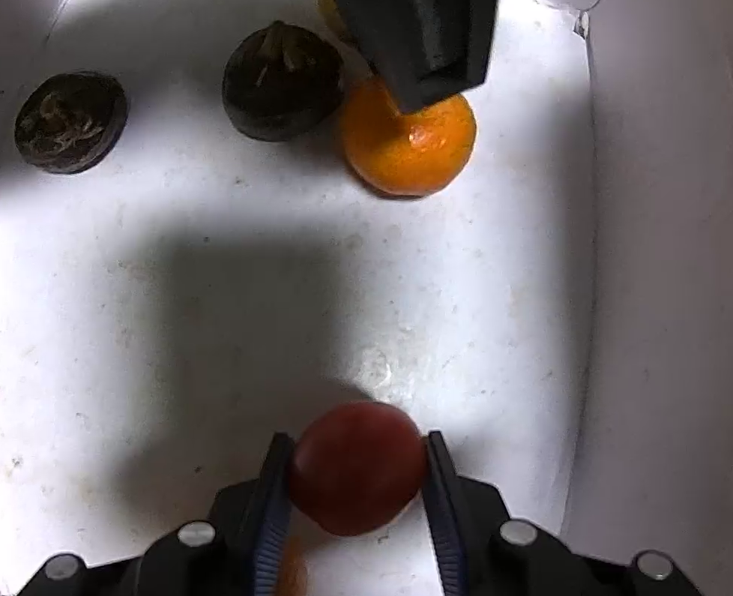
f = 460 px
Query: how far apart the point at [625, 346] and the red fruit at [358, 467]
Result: 9.3cm
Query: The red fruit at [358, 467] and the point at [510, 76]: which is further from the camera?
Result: the point at [510, 76]
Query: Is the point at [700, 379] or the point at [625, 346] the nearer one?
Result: the point at [700, 379]
